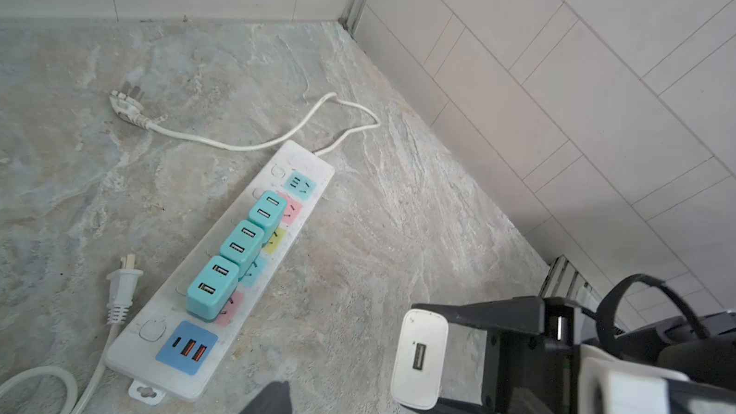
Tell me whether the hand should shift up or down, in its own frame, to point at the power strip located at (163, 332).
down
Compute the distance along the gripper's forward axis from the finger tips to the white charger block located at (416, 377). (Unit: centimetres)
approx. 5.1 centimetres
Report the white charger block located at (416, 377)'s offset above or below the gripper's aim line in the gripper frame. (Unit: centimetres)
6.3 centimetres down
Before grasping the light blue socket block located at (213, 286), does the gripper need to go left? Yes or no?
yes
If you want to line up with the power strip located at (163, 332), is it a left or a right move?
left
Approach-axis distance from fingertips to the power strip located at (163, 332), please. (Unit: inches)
approx. 5.2 inches
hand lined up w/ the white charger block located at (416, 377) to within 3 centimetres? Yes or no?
no
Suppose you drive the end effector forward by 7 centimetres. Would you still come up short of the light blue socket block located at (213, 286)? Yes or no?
yes
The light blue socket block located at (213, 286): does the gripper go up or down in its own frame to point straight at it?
down
